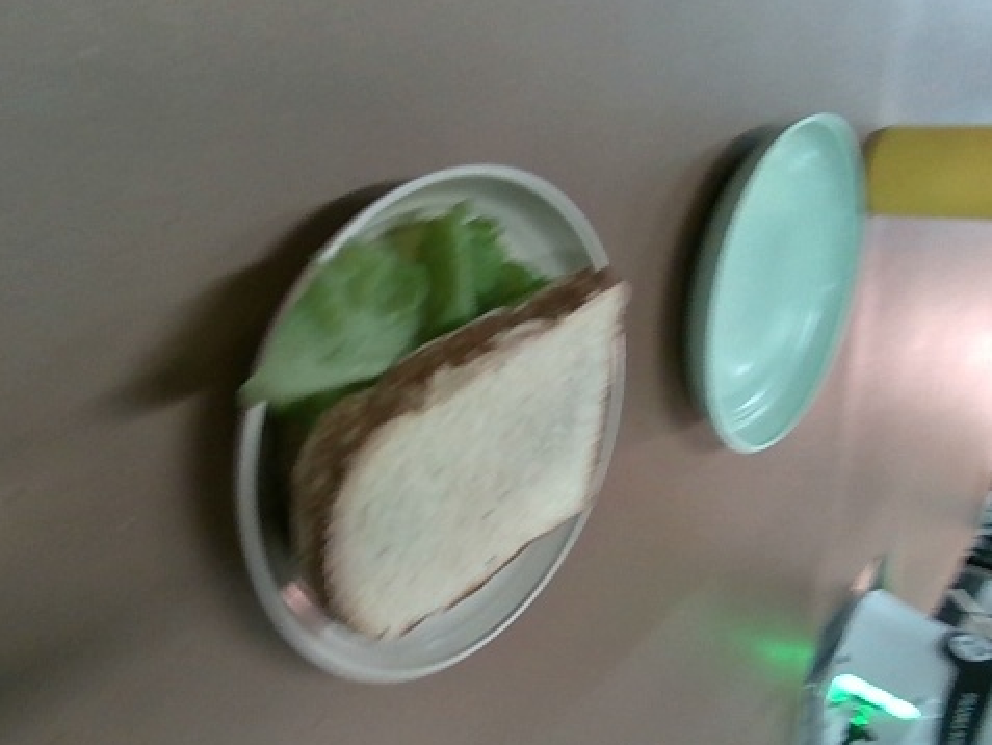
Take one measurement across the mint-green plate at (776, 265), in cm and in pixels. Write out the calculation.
Physical span ≈ 19.6 cm
Edges: (741, 451), (804, 120)
Span in pixels = sqrt((804 - 741)^2 + (451 - 120)^2) = 337 px
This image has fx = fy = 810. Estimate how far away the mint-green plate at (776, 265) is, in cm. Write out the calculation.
Distance from the camera = focal length * physical span / span in pixels = 810 * 19.6 / 337 = 47.1 cm
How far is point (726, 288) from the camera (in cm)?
47.3
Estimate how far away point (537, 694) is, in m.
0.455
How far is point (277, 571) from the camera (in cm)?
28.3
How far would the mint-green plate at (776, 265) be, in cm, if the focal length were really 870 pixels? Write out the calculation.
Distance from the camera = focal length * physical span / span in pixels = 870 * 19.6 / 337 = 50.6 cm
